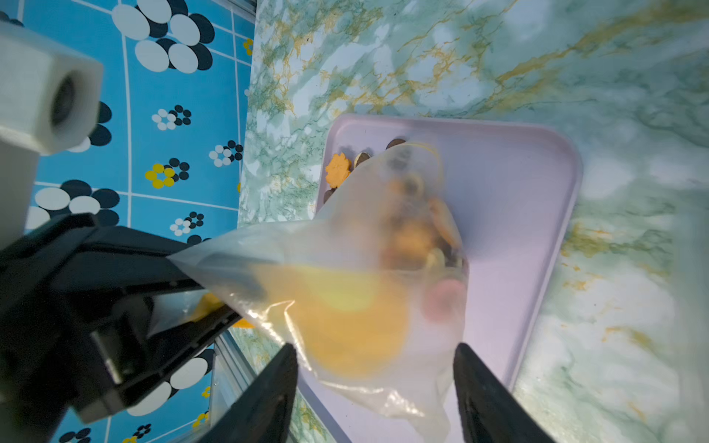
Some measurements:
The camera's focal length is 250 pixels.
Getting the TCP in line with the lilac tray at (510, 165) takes 11.0 cm right and 3.5 cm up.
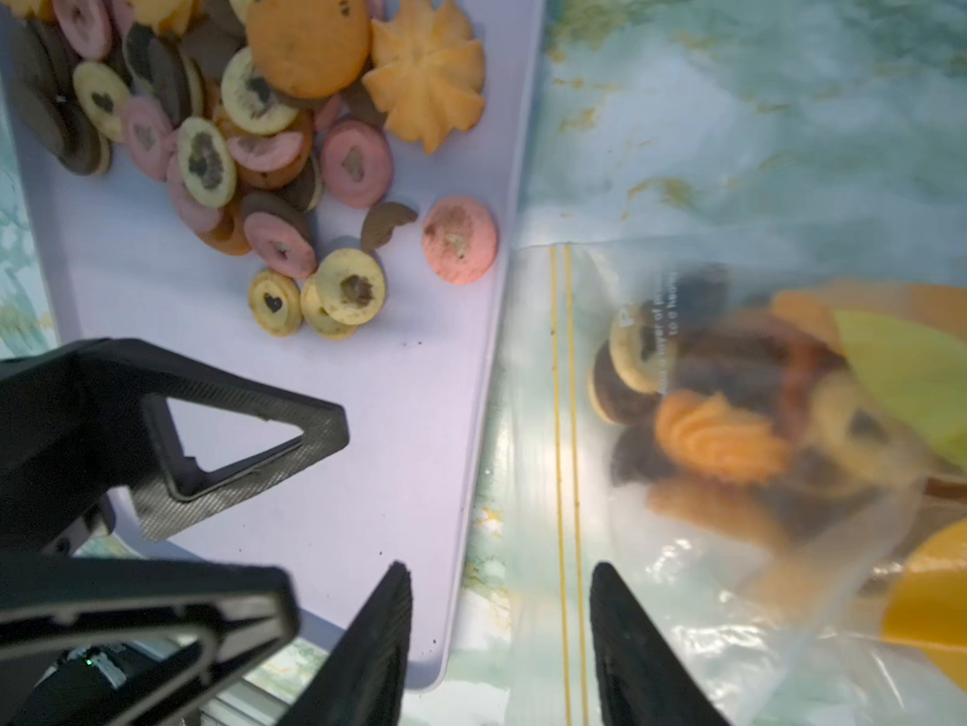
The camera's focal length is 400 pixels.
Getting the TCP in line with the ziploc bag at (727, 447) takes 7.6 cm right and 0.4 cm up.
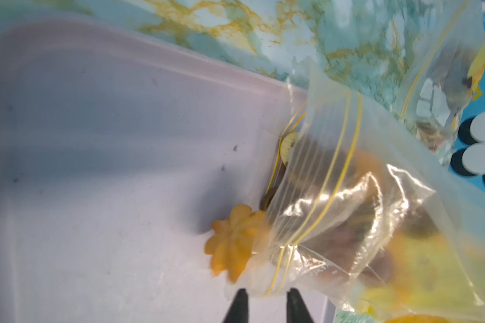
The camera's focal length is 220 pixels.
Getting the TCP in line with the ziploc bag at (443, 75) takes 26.6 cm right and 5.9 cm up.
